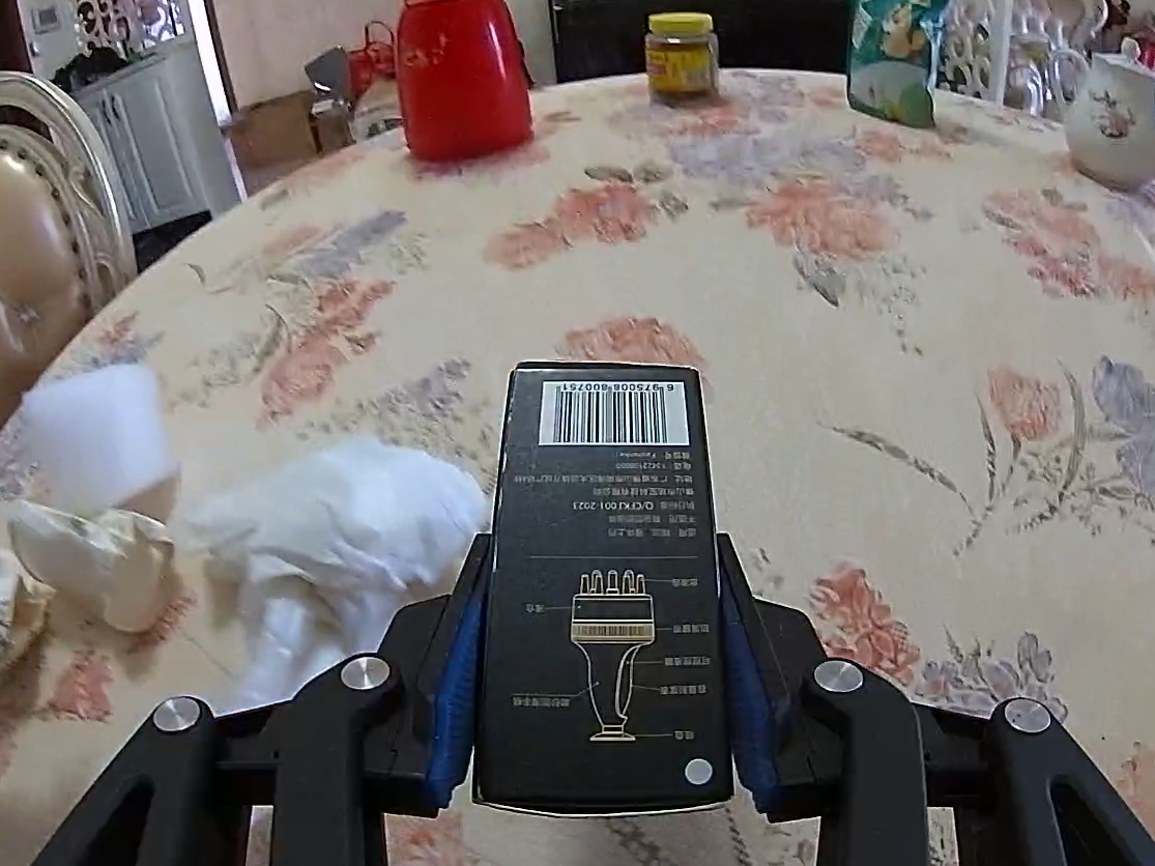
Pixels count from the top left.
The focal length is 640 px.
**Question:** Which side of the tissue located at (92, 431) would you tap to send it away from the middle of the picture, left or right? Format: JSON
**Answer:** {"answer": "right"}

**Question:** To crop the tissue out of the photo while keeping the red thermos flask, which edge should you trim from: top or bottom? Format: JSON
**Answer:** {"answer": "bottom"}

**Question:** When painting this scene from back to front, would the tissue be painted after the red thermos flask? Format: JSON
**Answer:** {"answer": "yes"}

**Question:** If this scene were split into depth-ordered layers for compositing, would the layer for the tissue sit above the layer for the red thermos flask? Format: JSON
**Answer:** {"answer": "yes"}

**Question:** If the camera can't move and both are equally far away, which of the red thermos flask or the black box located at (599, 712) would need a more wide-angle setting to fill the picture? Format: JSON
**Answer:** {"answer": "the red thermos flask"}

